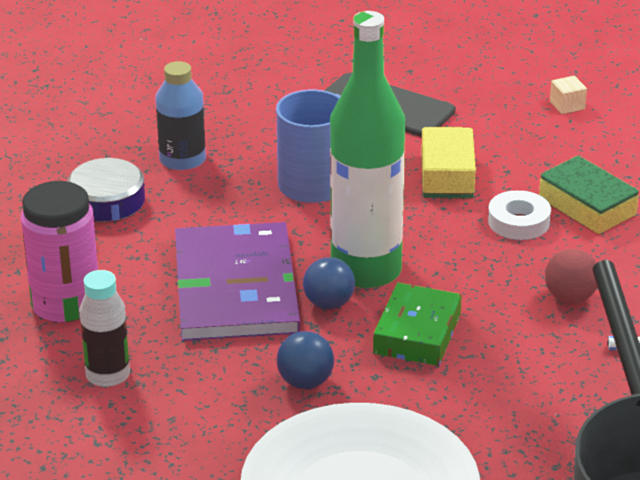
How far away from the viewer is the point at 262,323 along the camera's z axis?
77.68 inches

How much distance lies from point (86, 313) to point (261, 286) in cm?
22.2

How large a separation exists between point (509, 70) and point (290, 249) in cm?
46.2

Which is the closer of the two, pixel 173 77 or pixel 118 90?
pixel 173 77

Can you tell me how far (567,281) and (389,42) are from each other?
587mm

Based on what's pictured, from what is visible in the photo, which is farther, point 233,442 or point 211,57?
point 211,57

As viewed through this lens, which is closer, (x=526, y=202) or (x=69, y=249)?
(x=69, y=249)

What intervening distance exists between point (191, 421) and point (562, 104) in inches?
27.24

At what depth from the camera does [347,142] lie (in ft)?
6.40

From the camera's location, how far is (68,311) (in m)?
1.99

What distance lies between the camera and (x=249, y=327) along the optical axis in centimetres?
197.7

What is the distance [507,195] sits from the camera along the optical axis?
2153mm

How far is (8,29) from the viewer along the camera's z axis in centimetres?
250.3

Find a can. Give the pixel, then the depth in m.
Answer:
[111, 188], 2.140 m

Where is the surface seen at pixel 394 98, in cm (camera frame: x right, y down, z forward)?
(7.5, -14.2, 195.3)

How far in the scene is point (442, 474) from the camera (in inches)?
70.71

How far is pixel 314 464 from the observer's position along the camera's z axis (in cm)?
181.8

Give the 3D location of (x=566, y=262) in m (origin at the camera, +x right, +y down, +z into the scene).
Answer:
(0.252, 0.023, 1.992)
